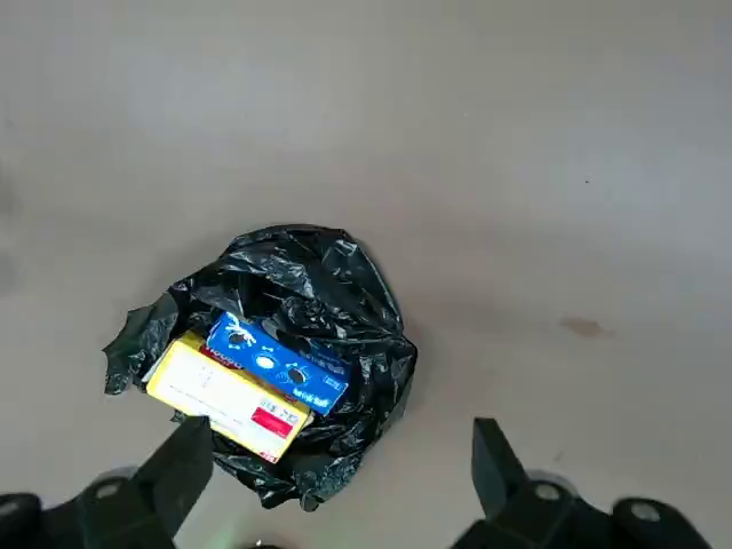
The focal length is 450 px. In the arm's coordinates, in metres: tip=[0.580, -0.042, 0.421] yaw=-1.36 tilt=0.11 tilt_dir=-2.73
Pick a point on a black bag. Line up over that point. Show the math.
Black bag: pixel (344, 287)
Going straight down, the gripper lands at: (359, 247)
Offset right in the image ~ -0.016 m
Offset up in the image ~ -0.036 m
Image right, in the arm's axes = (cos(yaw), sin(yaw)) = (cos(-1.36), sin(-1.36)) = (0.209, -0.978)
Image up, in the arm's axes = (-sin(yaw), cos(yaw)) = (0.978, 0.209)
Move = offset right * image right + offset up * image up = -0.016 * (0.209, -0.978) + (-0.036) * (0.978, 0.209) = (-0.039, 0.008) m
Target = tip + move = (0.580, -0.042) + (-0.039, 0.008) = (0.541, -0.034) m
Distance to move = sqrt((-0.039)**2 + 0.008**2) = 0.040 m
Lined up before moving (within 0.02 m)? 0.040 >= 0.02, so no
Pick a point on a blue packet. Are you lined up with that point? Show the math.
Blue packet: pixel (280, 360)
Going straight down, the gripper lands at: (359, 247)
Offset right in the image ~ -0.099 m
Offset up in the image ~ -0.135 m
Image right, in the arm's axes = (cos(yaw), sin(yaw)) = (cos(-1.36), sin(-1.36)) = (0.209, -0.978)
Image up, in the arm's axes = (-sin(yaw), cos(yaw)) = (0.978, 0.209)
Move = offset right * image right + offset up * image up = -0.099 * (0.209, -0.978) + (-0.135) * (0.978, 0.209) = (-0.153, 0.069) m
Target = tip + move = (0.580, -0.042) + (-0.153, 0.069) = (0.427, 0.027) m
Distance to move = sqrt((-0.153)**2 + 0.069**2) = 0.168 m
Lined up (within 0.02 m)? 0.168 >= 0.02, so no
